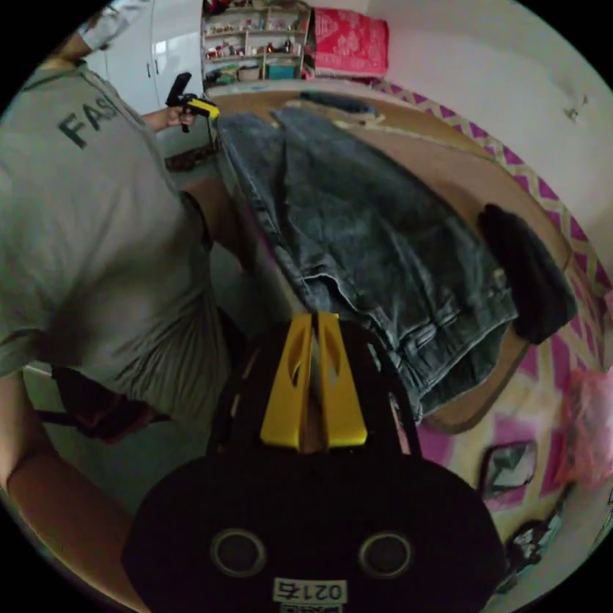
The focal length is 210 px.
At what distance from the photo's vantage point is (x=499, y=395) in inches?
10.59

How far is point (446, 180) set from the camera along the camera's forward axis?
51.1 cm

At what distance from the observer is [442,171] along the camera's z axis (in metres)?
0.55

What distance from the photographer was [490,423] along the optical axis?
0.25 meters

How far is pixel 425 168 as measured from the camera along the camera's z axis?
526 mm

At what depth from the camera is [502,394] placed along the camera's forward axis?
0.27 m
